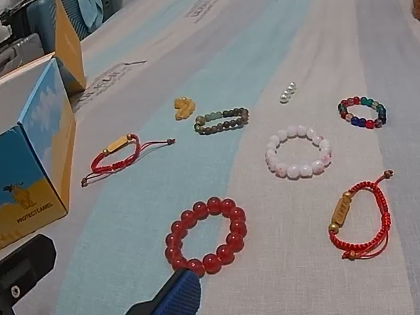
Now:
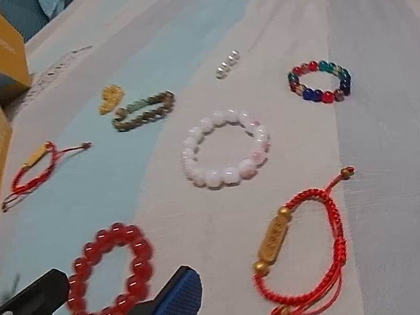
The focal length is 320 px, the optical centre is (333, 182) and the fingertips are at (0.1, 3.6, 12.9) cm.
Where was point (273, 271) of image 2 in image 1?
[341, 231]
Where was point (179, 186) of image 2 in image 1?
[264, 175]
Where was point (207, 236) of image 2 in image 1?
[291, 209]
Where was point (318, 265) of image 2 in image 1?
[371, 228]
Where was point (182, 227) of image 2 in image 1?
[269, 202]
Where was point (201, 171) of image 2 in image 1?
[284, 166]
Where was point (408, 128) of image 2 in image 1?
out of view
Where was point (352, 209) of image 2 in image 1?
[392, 197]
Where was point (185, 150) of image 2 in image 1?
[268, 151]
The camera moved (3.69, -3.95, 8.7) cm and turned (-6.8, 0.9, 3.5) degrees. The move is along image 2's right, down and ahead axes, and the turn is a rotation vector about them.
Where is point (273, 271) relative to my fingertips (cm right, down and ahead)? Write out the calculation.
In image 1: (341, 231)
Lens distortion: small
Corrected for the turn = (341, 231) rotated by (6.8, -0.9, -3.5) degrees = (338, 192)
Disparity in y = 192 - 271 = -79 px
Pixels from centre = 192 - 182 = 10 px
Depth = (focal length * move down - pixels from centre * move ahead) / disparity = (320 * (-3.95) - 10 * 8.7) / (-79) = (-1264 - 87) / (-79) = -1351 / (-79) = 17.1 cm
Right of the camera ~ -3.4 cm
Down from the camera ~ 4.9 cm
Offset = (right, down, depth) - fingertips = (-3.4, 4.9, 17.1) - (0.1, 3.6, 12.9) = (-3.5, 1.3, 4.2) cm
Would closing now pinch that exact spot? no
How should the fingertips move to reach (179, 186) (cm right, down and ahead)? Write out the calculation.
In image 1: (264, 175)
Lens distortion: too large to triangulate
Depth ~ 20.5 cm
Right of the camera ~ -10.8 cm
Down from the camera ~ 0.2 cm
Offset = (right, down, depth) - fingertips = (-10.8, 0.2, 20.5) - (0.1, 3.6, 12.9) = (-10.9, -3.4, 7.6) cm
Would closing now pinch that exact spot? no
